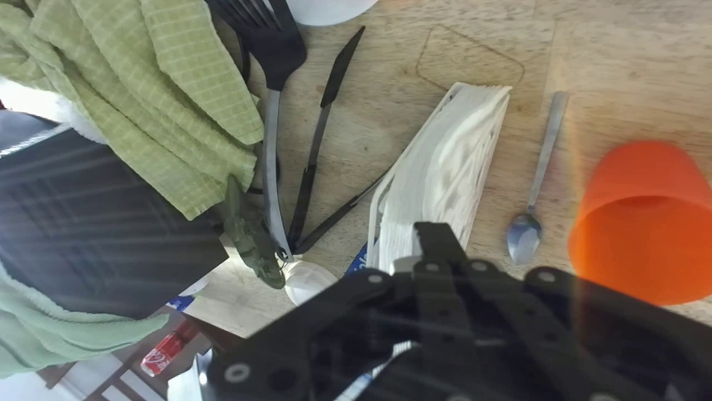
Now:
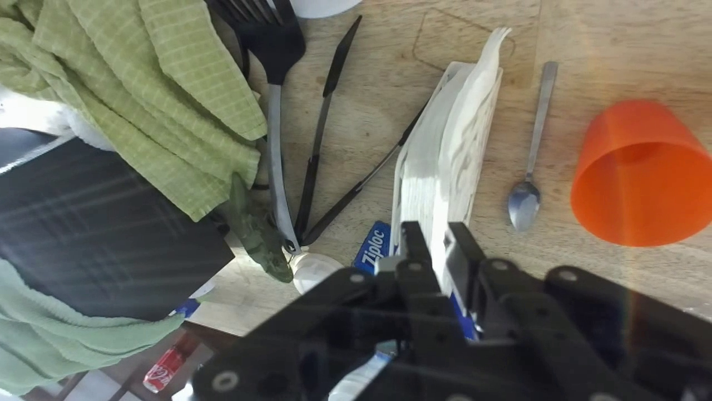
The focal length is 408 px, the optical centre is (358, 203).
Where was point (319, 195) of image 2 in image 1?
[315, 204]
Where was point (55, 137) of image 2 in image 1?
[56, 124]
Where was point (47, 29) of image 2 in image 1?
[45, 18]
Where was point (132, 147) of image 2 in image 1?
[126, 143]
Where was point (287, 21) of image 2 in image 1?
[287, 26]
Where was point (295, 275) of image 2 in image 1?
[286, 282]
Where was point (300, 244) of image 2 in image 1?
[293, 252]
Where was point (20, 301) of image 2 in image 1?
[4, 290]
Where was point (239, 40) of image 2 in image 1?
[240, 42]
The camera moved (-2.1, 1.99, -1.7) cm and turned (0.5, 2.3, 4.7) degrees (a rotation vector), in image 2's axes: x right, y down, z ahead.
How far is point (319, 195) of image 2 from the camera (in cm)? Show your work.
In image 1: (315, 204)
Lens distortion: small
Without the rotation = (315, 204) rotated by (-0.5, -2.3, -4.7) degrees = (299, 212)
Shift in x = 299 - 319 = -20 px
Pixels from centre = 299 - 358 = -59 px
Depth = (focal length × move right - pixels from centre × move ahead) / shift = (408 × (-2.1) - (-59) × (-1.7)) / (-20) = (-856.8 - 100.3) / (-20) = -957.1 / (-20) = 47.9 cm
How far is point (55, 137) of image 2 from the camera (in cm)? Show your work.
In image 1: (56, 124)
Lens distortion: small
Without the rotation = (56, 124) rotated by (-0.5, -2.3, -4.7) degrees = (25, 152)
Shift in x = 25 - 55 = -30 px
Pixels from centre = 25 - 358 = -333 px
Depth = (focal length × move right - pixels from centre × move ahead) / shift = (408 × (-2.1) - (-333) × (-1.7)) / (-30) = (-856.8 - 566.1) / (-30) = -1422.9 / (-30) = 47.4 cm
